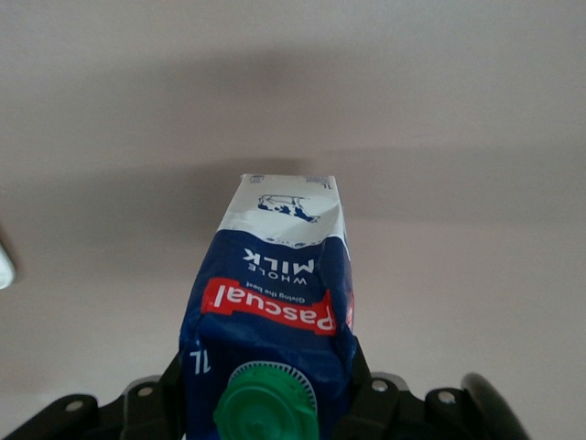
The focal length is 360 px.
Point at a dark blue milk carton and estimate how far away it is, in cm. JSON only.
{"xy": [267, 346], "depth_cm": 11.5}
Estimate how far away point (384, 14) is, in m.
0.295
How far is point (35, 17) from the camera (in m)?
0.321
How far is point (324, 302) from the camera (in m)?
0.138
